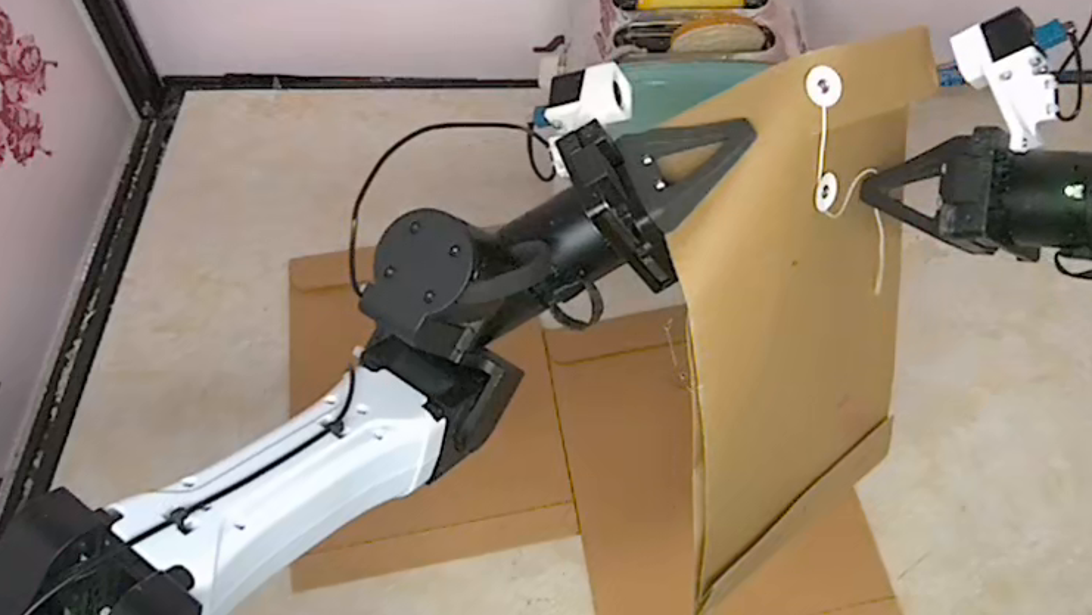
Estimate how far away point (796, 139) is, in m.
0.631
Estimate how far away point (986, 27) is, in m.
0.657
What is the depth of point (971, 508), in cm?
91.5
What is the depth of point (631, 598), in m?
0.865
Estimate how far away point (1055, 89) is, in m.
0.637
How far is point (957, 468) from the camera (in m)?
0.939
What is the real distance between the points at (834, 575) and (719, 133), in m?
0.448
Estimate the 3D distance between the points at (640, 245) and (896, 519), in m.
0.449
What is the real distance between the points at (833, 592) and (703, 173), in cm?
44.4
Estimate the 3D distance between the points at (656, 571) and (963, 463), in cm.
28.9
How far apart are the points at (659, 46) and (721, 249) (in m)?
0.447
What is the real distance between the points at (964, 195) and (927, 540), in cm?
39.7
